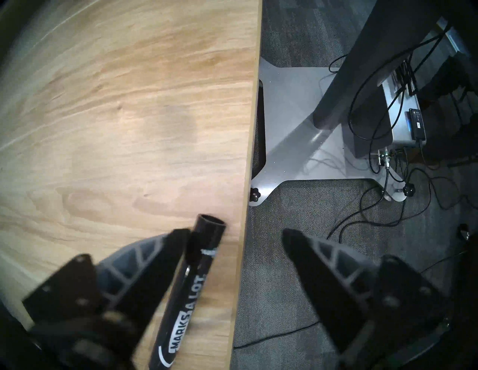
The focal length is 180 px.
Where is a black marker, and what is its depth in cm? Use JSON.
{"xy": [191, 284], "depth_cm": 10.3}
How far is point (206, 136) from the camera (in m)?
0.128
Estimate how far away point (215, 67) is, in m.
0.132
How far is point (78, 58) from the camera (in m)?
0.151
